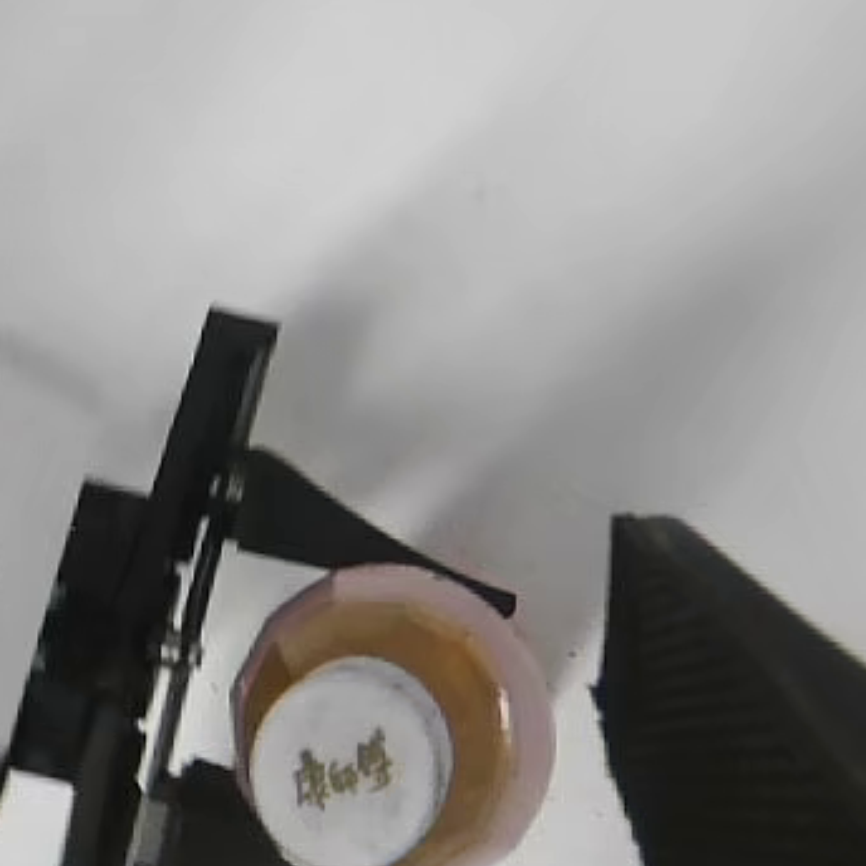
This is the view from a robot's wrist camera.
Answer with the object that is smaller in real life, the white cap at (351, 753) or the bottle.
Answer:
The white cap
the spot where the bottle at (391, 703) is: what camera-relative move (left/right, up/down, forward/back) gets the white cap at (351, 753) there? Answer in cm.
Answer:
Right 0.6 centimeters, up 0.7 centimeters and forward 0.1 centimeters
